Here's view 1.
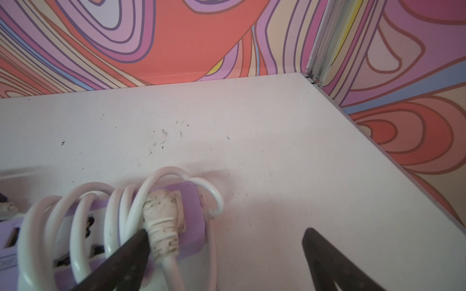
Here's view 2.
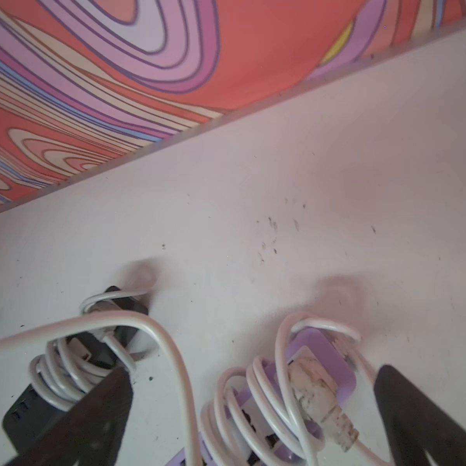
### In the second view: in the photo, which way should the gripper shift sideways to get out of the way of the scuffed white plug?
left

